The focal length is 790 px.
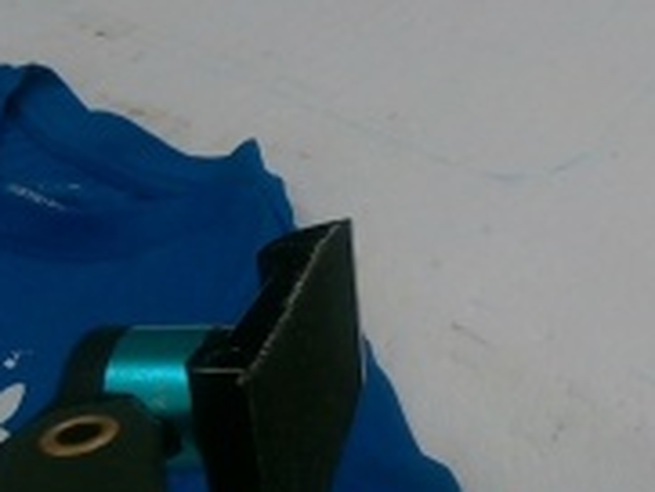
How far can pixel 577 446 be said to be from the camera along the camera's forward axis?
0.188m

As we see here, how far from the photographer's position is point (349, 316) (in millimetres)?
107

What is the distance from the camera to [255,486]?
0.249ft

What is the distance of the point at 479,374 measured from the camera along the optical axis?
0.211m

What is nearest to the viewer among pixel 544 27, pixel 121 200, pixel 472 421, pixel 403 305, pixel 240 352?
pixel 240 352

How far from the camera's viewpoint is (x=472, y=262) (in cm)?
24.3

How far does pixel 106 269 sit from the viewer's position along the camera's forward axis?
25.8 cm

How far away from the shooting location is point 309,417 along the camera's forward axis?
89mm

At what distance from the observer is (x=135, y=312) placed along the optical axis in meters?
0.243

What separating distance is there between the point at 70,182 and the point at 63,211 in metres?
0.024

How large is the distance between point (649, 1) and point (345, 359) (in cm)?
32.2

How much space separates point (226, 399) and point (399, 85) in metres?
0.267

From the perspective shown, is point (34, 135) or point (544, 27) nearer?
point (34, 135)

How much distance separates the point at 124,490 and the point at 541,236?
20.1cm

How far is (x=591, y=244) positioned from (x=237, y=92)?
6.44 inches

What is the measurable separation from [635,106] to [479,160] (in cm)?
7.1

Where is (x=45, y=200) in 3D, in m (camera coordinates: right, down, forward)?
(-0.089, -0.014, 0.280)

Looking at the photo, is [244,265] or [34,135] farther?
[34,135]

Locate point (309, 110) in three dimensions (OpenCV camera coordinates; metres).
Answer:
(-0.005, -0.053, 0.319)

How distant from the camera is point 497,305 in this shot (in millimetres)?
228

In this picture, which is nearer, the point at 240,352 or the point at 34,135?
the point at 240,352

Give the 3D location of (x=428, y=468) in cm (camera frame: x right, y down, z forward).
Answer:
(2.4, 5.3, 18.5)

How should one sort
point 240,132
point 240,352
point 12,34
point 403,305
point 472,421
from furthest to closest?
point 12,34 > point 240,132 > point 403,305 > point 472,421 > point 240,352
